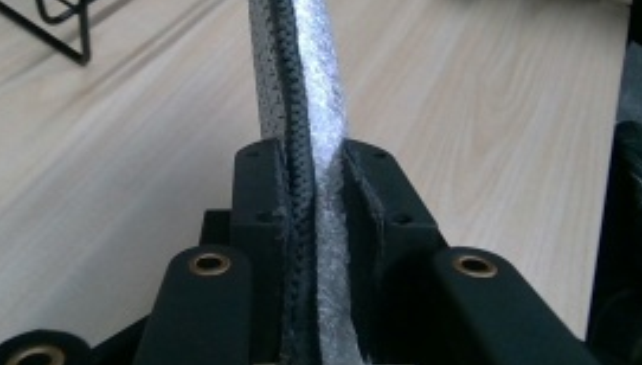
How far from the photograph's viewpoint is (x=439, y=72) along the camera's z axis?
0.30 metres

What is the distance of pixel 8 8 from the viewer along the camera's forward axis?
225mm

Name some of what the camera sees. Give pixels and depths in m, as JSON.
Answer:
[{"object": "insole", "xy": [299, 91], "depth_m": 0.111}]

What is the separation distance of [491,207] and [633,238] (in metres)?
0.13

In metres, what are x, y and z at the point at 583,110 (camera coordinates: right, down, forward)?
(0.158, -0.045, 0.328)

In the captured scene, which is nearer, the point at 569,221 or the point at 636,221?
the point at 569,221

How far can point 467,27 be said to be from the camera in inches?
13.35

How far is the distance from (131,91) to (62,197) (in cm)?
6.1

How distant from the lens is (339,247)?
3.69 inches

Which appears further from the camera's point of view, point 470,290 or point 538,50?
point 538,50

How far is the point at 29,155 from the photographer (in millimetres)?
194

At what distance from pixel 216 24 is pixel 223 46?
1.6cm

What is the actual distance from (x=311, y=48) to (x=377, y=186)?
4.8cm

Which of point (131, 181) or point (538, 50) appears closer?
point (131, 181)

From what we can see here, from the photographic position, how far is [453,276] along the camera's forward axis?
7.3 cm

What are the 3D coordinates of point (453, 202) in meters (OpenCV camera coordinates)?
(0.062, 0.009, 0.254)

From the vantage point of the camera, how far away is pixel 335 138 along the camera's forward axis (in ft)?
0.36

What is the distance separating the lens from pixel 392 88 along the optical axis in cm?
28.4
